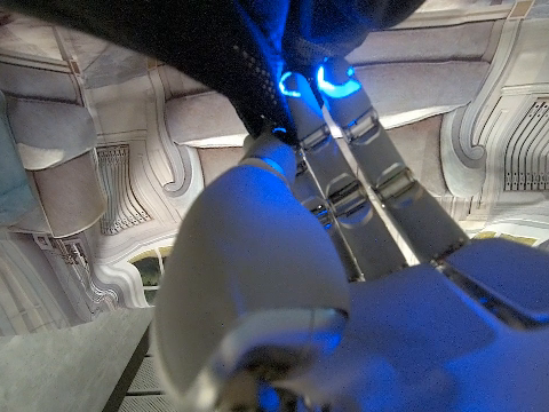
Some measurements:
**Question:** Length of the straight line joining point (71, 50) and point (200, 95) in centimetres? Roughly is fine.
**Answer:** 28cm.

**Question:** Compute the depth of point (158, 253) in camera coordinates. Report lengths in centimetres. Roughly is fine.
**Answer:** 74cm.

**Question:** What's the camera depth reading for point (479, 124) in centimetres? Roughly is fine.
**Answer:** 51cm.

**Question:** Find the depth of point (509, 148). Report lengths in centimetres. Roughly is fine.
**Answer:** 52cm.

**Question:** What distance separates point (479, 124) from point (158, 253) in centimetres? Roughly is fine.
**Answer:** 83cm.

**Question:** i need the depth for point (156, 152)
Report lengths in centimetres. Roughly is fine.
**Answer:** 51cm.

